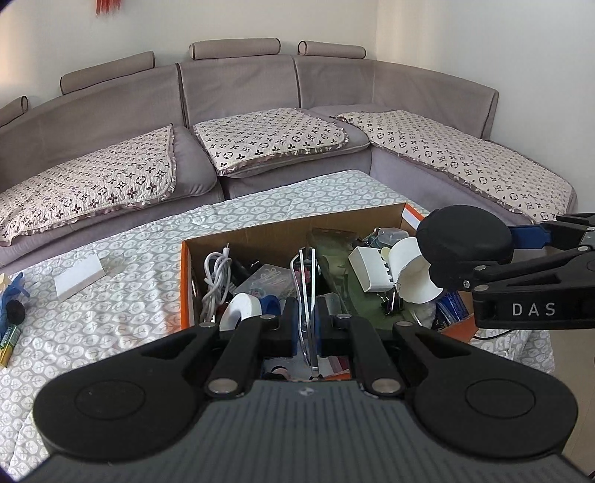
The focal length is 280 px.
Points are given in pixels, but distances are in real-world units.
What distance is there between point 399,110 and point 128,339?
165.6 cm

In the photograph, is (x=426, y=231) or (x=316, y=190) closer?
(x=426, y=231)

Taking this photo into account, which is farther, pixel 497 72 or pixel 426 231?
pixel 497 72

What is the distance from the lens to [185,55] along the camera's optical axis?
107.7cm

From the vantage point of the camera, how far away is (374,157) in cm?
112.6

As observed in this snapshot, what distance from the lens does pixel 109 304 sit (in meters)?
0.28

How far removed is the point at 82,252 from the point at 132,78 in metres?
1.06

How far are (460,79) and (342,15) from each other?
87.2cm

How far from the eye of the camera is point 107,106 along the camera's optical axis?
92.4 cm

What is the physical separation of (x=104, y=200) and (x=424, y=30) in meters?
1.90

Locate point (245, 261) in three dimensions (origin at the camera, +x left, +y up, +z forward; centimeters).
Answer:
(6.2, -2.3, 27.6)

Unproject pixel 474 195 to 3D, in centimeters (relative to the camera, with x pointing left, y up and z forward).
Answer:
(-54.9, 14.2, 79.2)

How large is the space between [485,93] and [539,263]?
151.9 centimetres

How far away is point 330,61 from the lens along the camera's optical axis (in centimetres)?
145.2

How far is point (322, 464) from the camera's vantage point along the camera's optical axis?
0.04 m

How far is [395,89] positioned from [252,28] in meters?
0.96

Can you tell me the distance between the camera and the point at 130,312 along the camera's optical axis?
0.898 feet

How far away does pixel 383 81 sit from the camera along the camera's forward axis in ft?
5.22

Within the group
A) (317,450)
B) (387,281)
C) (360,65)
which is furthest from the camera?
(360,65)

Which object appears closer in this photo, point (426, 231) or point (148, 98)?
point (426, 231)

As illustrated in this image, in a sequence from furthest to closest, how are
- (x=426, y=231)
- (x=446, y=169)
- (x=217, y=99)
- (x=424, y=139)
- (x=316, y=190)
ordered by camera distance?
(x=217, y=99)
(x=424, y=139)
(x=446, y=169)
(x=316, y=190)
(x=426, y=231)

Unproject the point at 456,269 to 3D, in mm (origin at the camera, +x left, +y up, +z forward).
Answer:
(-81, -17, 136)

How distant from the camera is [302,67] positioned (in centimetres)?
138.0
